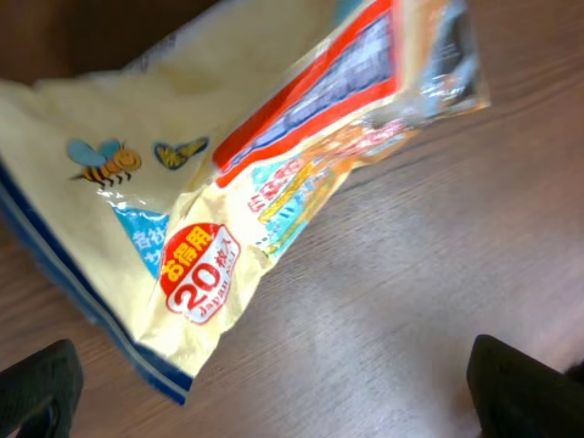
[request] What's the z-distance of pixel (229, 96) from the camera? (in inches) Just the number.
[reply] 5.2
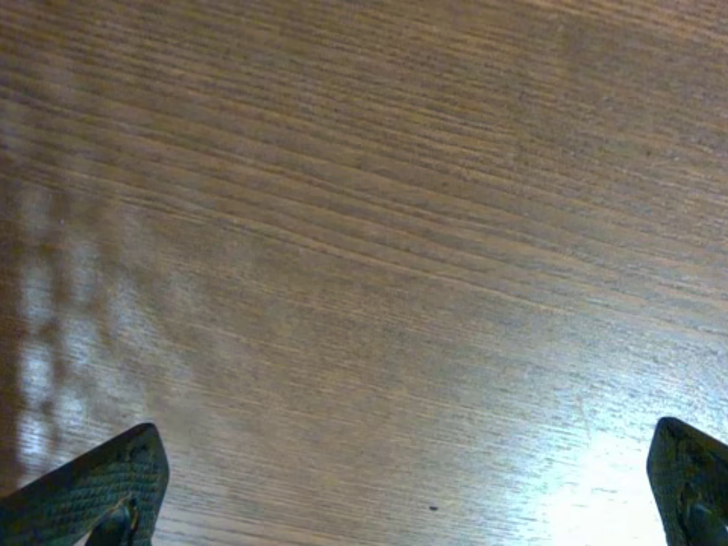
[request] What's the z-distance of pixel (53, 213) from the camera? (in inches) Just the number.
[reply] 8.2
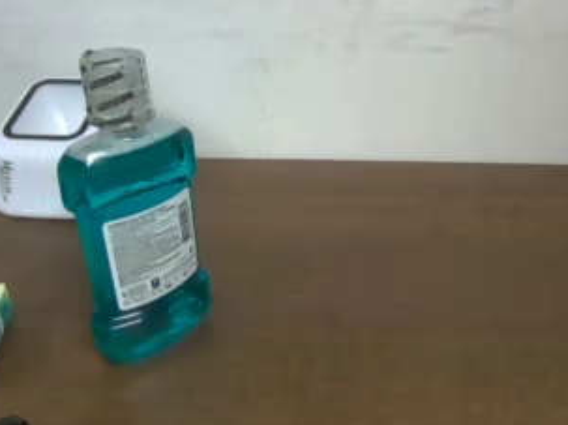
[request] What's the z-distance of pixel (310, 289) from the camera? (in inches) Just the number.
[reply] 16.9
